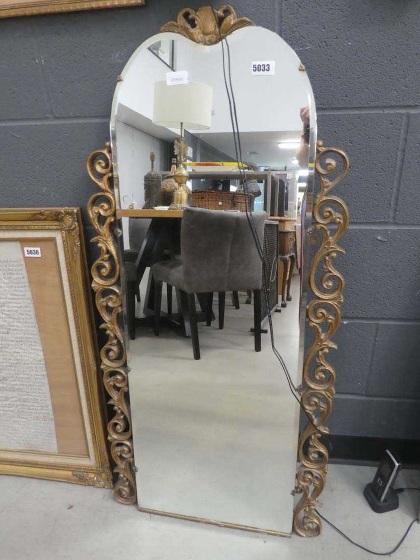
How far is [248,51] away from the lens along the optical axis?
0.76 metres

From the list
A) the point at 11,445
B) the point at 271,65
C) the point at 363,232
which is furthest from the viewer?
the point at 11,445

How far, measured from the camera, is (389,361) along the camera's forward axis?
99cm

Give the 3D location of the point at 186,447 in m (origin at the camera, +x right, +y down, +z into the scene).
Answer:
(-0.07, 0.49, 0.98)

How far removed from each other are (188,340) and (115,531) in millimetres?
560

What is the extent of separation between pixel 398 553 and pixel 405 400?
0.39 metres

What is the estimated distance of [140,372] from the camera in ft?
3.08

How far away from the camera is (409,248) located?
2.95ft

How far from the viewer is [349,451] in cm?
110

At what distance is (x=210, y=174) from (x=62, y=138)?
420mm

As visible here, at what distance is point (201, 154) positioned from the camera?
0.84 meters

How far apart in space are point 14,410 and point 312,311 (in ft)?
3.15

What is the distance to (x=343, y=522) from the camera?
0.93 meters

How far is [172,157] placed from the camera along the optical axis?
85 centimetres

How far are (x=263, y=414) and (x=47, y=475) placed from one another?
735 millimetres

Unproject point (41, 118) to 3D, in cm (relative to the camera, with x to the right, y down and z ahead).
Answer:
(-45, -43, 91)

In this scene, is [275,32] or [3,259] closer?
[275,32]

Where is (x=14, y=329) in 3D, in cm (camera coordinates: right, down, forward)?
(-58, 14, 99)

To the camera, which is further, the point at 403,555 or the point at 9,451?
the point at 9,451

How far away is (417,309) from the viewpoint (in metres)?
0.94

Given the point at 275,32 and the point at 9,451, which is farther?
the point at 9,451

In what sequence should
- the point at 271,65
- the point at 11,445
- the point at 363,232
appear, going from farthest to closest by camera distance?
the point at 11,445 > the point at 363,232 > the point at 271,65

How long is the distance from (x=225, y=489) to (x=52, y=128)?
43.7 inches
